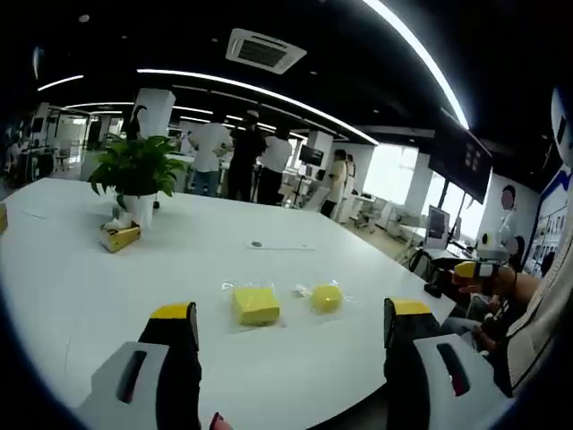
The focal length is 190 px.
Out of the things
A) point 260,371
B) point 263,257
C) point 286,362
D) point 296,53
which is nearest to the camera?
point 260,371

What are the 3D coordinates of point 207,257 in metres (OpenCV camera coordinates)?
(-0.249, 0.127, 0.522)

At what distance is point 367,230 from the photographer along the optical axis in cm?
472.6

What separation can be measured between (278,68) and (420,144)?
4234 millimetres

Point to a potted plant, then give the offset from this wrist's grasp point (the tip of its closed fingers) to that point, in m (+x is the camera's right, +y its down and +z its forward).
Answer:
(136, 175), offset (-0.466, -0.172, 0.304)

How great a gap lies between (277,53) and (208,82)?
314.6cm

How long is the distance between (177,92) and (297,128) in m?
4.60

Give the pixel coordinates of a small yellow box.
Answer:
(120,237)

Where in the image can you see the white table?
(107, 287)

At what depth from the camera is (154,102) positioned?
3507mm

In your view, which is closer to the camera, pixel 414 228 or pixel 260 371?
pixel 260 371

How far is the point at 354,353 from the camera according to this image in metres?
0.30

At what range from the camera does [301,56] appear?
5.913 feet

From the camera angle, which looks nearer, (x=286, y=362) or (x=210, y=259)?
(x=286, y=362)

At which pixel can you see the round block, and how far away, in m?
(327, 297), 0.432 m

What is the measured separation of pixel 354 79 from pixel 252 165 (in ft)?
7.62

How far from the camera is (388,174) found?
5.24 metres

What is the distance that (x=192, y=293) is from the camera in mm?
364

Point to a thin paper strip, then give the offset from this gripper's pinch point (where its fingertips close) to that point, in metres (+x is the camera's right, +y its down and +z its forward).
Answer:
(279, 245), offset (-0.039, 0.072, 0.623)

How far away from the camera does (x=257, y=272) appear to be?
529 millimetres

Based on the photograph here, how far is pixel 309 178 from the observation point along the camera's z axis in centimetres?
404.5

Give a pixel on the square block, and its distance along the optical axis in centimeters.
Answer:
(256, 305), 34.7 centimeters

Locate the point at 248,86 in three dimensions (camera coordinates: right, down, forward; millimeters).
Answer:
(-927, -2859, 3447)
